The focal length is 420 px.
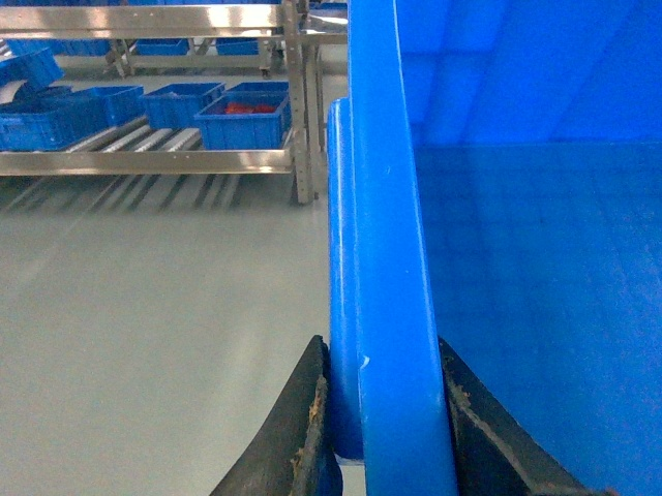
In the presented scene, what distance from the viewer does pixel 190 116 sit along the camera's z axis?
2017 millimetres

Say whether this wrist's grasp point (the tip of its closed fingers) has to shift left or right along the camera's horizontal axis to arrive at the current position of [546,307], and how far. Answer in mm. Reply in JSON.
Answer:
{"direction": "right", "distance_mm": 113}

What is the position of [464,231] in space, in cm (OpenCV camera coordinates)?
(8.0, -1.7, 27.0)

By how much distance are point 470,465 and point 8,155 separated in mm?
2178

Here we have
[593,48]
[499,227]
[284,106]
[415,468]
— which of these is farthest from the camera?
[284,106]

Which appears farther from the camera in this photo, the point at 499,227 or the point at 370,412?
the point at 499,227

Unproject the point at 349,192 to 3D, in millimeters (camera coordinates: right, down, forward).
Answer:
(2, -15, 95)

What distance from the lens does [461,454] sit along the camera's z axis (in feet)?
0.251

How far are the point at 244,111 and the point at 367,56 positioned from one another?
1.926 m

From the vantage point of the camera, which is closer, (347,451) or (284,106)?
(347,451)

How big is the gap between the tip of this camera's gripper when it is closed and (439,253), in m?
0.173

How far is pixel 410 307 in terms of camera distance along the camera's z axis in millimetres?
80

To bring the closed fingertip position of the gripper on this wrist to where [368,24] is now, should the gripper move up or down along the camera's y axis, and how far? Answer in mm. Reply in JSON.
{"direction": "up", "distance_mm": 92}

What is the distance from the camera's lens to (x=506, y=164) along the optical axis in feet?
0.948

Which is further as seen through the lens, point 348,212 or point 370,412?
point 348,212

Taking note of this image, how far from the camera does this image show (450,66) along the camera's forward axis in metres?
0.225

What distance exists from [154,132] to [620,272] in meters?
2.159

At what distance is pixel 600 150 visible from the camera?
29.1 centimetres

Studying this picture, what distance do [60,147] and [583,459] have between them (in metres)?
2.089

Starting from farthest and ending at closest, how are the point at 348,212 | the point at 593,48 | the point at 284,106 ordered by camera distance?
the point at 284,106 → the point at 593,48 → the point at 348,212

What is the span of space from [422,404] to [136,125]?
7.839 ft

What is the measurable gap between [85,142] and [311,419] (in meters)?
2.145

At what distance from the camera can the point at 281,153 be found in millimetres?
1621

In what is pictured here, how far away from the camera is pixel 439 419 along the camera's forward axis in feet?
0.238

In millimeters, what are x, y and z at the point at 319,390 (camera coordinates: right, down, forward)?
(-4, 25, 80)

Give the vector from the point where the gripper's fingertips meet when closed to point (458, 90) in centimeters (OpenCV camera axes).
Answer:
(5.9, -11.9, 14.1)

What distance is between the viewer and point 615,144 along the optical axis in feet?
0.961
